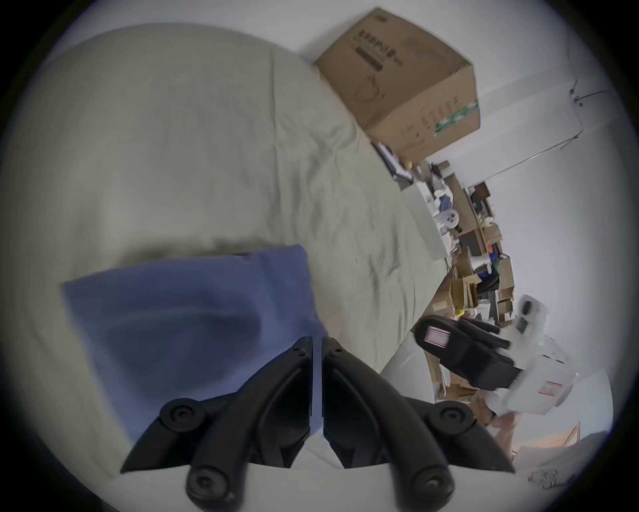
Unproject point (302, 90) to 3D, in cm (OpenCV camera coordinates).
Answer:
(-4.8, -46.5, 39.6)

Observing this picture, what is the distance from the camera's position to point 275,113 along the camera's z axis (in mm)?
284

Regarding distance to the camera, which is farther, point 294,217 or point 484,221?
point 484,221

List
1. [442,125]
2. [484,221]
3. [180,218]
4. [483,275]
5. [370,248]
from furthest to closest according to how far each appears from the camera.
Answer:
[484,221] > [483,275] > [442,125] > [370,248] > [180,218]

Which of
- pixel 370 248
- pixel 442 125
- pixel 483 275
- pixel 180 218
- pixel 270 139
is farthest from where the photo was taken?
pixel 483 275

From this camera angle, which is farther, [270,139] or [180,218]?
[270,139]

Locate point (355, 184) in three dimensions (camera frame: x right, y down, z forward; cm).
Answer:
(7.8, -15.6, 38.4)

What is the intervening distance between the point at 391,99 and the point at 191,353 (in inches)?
31.72

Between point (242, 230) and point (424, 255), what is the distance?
0.558 meters

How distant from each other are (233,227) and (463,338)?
25.3cm

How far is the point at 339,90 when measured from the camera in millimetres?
606

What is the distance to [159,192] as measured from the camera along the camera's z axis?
0.445 ft

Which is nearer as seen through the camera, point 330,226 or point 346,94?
point 330,226

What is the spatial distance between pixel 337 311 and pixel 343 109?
0.674m

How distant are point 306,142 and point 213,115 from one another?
17.6 centimetres

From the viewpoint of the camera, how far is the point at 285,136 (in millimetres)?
280

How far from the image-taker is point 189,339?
0.112 m

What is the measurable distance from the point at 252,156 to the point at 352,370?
26.1 cm

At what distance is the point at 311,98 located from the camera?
410 millimetres

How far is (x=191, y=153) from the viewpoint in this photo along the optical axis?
166 millimetres

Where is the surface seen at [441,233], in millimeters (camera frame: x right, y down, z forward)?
(429, -81, 579)

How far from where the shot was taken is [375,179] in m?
0.468

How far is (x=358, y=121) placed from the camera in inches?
23.36
